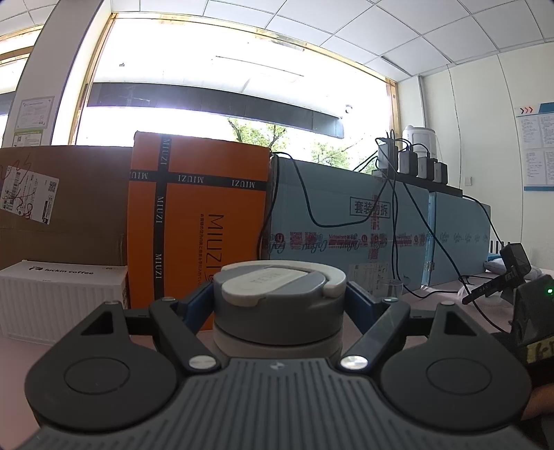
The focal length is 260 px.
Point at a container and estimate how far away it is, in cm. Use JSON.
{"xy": [279, 305], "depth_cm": 10.6}
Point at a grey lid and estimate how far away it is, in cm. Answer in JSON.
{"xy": [277, 282], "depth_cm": 12.0}
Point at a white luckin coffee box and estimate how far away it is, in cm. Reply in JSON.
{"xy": [62, 298], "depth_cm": 22.2}
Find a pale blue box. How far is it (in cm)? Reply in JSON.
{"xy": [345, 217], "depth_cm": 47.2}
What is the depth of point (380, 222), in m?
0.519
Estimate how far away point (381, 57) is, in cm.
216.4
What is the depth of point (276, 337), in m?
0.107
